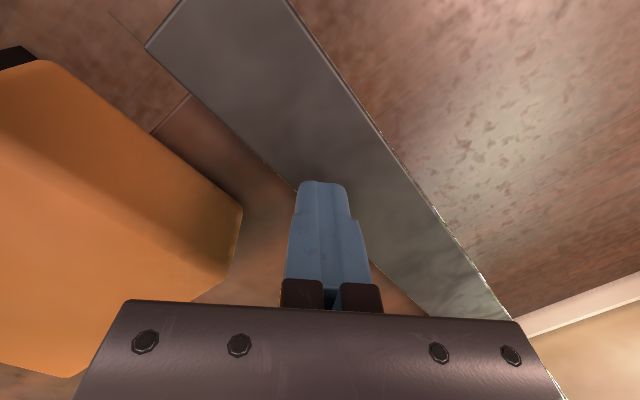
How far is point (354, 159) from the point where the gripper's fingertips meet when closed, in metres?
0.031

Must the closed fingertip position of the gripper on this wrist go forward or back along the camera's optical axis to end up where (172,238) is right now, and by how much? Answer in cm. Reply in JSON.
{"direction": "back", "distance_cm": 2.6}

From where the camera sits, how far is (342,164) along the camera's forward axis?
133mm

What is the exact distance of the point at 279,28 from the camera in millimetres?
98

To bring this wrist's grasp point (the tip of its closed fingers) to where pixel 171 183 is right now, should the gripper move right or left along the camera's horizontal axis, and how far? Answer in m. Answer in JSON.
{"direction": "left", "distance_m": 0.061}

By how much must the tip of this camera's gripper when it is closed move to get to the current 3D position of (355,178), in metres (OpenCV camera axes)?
(0.019, -0.017, 0.007)

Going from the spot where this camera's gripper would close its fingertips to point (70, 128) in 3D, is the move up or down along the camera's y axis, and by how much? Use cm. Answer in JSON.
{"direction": "up", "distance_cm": 3.1}

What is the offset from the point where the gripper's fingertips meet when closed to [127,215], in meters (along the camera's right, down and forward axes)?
(-0.064, -0.001, -0.035)

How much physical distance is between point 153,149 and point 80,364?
0.128 metres

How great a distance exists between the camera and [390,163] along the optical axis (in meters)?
0.135

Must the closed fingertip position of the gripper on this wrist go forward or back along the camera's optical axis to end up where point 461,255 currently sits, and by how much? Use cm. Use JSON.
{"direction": "forward", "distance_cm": 5.0}

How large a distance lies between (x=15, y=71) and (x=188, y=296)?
9.8cm

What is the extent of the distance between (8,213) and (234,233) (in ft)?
0.244

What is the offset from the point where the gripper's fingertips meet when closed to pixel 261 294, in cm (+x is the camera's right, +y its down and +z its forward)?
(-4.1, 6.3, 7.6)

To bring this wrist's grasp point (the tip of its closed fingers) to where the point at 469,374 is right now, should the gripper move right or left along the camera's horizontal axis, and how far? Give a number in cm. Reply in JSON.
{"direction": "right", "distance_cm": 3.4}

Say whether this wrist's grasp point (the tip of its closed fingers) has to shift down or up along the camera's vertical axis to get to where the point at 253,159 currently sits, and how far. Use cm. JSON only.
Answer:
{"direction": "up", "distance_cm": 2.7}

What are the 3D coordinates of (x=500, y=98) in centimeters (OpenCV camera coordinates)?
(59.5, -33.5, 92.8)

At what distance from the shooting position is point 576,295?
171.3 cm

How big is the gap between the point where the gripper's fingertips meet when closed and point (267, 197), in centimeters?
3.6

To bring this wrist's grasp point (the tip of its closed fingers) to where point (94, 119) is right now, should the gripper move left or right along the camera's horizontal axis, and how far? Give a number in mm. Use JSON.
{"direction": "left", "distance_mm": 82}
